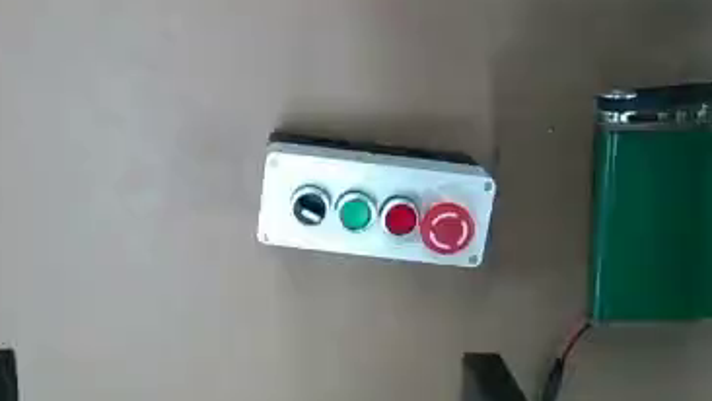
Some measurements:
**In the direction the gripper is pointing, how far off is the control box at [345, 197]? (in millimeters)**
~393 mm

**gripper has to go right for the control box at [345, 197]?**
yep

